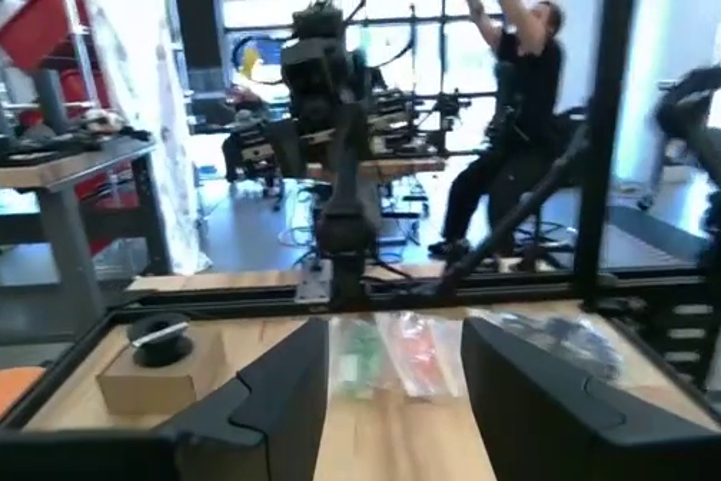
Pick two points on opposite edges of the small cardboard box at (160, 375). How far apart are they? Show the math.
Actual span ≈ 14.0 cm
Opposite edges: (99, 386), (224, 365)
Span in pixels = √((224 − 99)² + (386 − 365)²) = 127 px
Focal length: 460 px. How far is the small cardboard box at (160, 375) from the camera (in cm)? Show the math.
Depth = focal length × actual span ÷ span in pixels = 460 × 14.0 ÷ 127 = 50.7 cm
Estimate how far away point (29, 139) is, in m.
1.333
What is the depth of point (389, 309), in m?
0.724
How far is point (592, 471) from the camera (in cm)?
5.9
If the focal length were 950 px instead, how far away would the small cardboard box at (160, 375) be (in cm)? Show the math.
Depth = focal length × actual span ÷ span in pixels = 950 × 14.0 ÷ 127 = 104.7 cm
